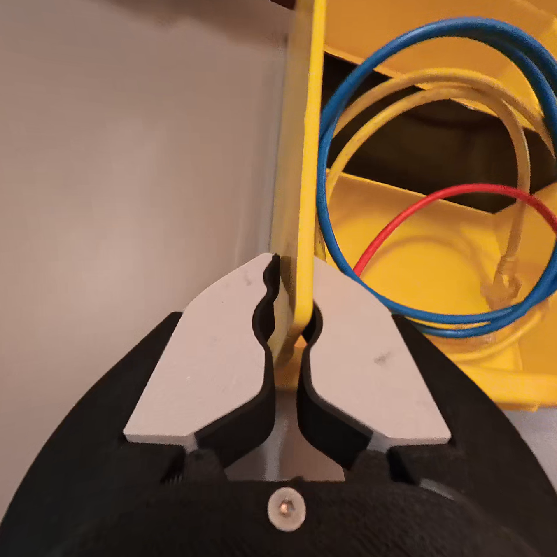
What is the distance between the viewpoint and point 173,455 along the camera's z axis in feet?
0.203

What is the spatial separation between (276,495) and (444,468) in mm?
31

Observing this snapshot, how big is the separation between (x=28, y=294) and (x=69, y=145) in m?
0.088

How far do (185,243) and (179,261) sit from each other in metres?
0.011

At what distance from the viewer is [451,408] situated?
0.224 ft

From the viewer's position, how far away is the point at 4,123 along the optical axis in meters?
0.185

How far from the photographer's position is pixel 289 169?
14.6 centimetres

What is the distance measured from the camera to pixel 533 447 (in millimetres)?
211

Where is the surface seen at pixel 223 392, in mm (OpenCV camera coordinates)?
(-12, 25, 73)

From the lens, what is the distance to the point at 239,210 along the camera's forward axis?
0.685ft

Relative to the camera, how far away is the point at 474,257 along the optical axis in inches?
9.80

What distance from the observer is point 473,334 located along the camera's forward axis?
0.173 m

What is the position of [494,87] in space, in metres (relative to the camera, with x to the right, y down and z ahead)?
(0.103, -0.091, 0.155)

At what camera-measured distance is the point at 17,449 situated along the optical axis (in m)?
0.142

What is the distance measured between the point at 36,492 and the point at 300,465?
0.453 ft

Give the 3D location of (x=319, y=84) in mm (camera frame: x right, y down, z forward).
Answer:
(16, -72, 123)
